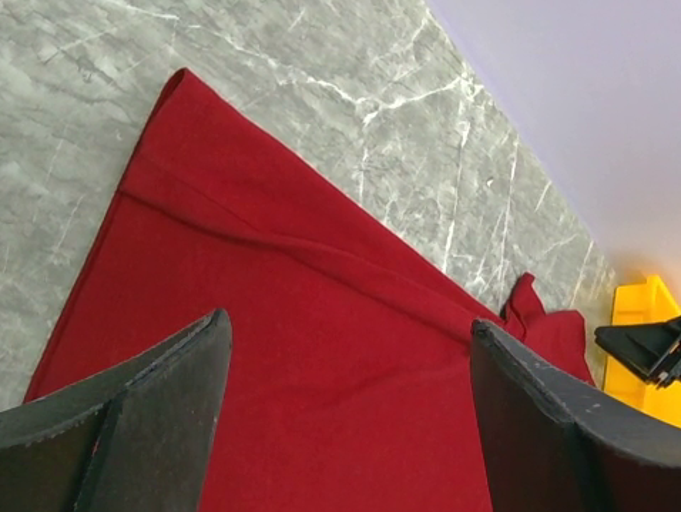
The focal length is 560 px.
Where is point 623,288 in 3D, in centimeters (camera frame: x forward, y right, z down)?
(82.9, 43.4, 5.0)

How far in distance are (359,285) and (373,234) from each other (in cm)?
4.3

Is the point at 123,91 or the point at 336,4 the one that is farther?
the point at 336,4

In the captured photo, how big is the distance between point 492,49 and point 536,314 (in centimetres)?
29.0

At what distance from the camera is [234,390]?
1.159 ft

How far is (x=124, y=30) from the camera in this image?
1.055ft

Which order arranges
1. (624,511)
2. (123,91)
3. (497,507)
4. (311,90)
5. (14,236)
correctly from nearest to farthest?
(624,511) → (497,507) → (14,236) → (123,91) → (311,90)

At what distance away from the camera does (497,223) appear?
0.599 meters

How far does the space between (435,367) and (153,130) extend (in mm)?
306

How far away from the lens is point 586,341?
74.8 centimetres

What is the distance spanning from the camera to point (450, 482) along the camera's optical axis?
0.500 m

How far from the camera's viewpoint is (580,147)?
640mm

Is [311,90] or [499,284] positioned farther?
[499,284]

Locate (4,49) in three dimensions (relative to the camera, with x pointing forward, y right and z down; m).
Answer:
(0.279, -0.163, -0.100)

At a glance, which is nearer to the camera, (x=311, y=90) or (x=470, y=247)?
(x=311, y=90)

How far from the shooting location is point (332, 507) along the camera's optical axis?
0.399 meters

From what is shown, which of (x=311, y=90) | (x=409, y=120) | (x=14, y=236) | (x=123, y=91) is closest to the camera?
(x=14, y=236)

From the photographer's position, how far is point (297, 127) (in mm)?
407

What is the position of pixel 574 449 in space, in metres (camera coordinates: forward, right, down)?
(0.072, 0.031, 0.026)

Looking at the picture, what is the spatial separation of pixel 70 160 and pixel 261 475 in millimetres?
220

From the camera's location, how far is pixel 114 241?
0.308 m

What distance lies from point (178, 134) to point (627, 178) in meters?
0.554

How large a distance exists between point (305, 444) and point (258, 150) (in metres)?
0.202
